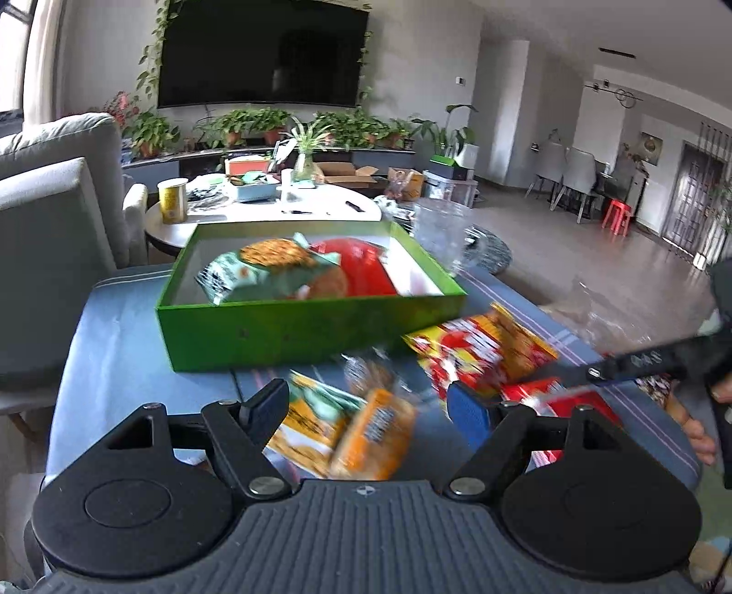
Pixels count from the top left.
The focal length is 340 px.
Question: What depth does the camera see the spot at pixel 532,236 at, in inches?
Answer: 105.8 in

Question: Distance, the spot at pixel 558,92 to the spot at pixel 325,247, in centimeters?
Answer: 513.4 cm

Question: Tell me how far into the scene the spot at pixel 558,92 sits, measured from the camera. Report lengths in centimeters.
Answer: 353.2 cm

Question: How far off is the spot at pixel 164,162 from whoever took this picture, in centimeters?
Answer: 180.9 cm

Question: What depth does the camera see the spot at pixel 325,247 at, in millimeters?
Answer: 350 mm

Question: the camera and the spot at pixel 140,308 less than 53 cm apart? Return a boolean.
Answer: True

